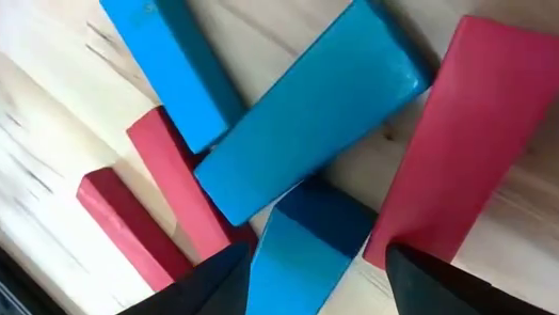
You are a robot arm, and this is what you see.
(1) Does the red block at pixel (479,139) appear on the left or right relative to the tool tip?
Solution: right
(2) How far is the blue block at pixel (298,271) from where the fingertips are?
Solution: 0.5 inches
